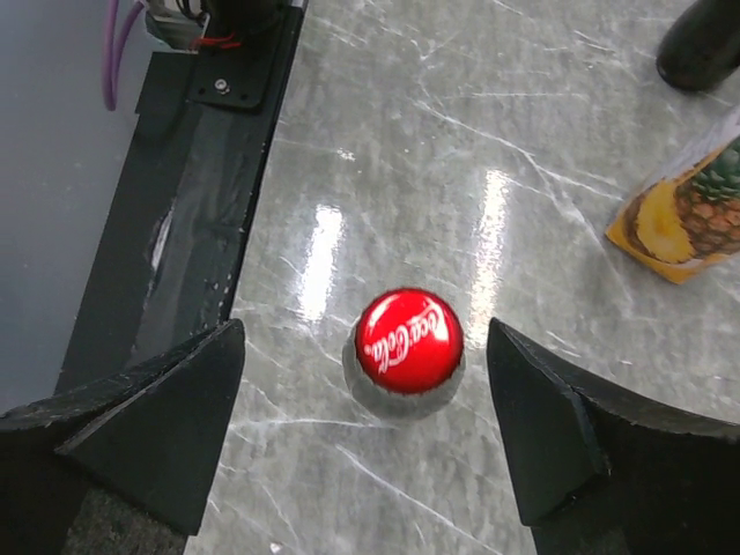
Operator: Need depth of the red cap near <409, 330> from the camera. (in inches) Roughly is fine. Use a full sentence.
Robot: The depth of the red cap near <409, 330> is 4 inches.
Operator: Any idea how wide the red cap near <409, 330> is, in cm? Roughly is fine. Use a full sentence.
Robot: The red cap near <409, 330> has a width of 3 centimetres.
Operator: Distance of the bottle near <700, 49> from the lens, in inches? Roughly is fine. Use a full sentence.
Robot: Measured from the camera, the bottle near <700, 49> is 14 inches away.
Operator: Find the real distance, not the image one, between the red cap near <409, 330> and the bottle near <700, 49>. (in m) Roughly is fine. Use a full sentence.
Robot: The 3D distance between the red cap near <409, 330> and the bottle near <700, 49> comes to 0.40 metres.
